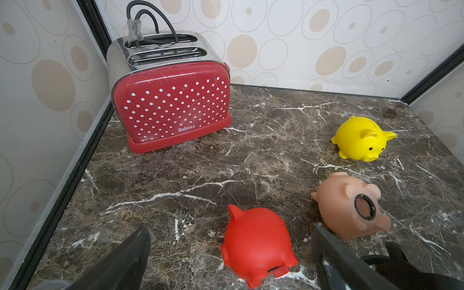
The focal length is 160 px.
Not the length, the width: how wide is the red pig located at (256, 241)?
=> Approximately 11.5 cm.
How far does the camera sit from the red pig located at (256, 241)?
=> It's about 24.9 cm away.
